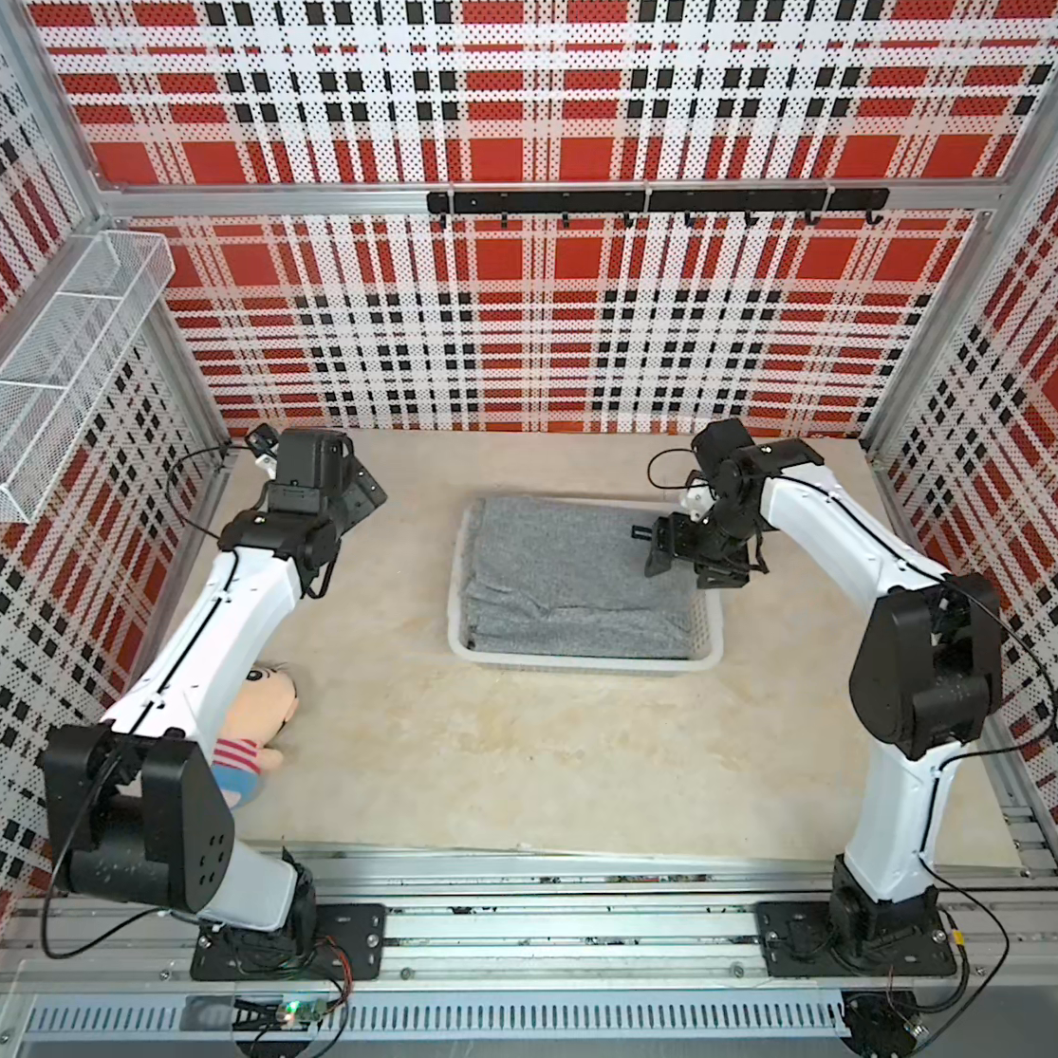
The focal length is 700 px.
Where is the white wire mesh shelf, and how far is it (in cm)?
(4, 459), 70.1 cm
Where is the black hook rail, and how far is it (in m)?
(502, 204), 0.898 m
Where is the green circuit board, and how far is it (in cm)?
(290, 1012), 70.2 cm
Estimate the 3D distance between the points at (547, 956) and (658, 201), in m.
0.92
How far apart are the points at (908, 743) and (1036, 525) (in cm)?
53.7
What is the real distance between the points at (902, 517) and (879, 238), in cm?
46.8
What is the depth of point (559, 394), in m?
1.24
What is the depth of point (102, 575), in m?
0.95
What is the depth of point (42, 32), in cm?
78.1
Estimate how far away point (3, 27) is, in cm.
74.6
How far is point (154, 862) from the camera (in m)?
0.43
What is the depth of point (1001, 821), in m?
0.84
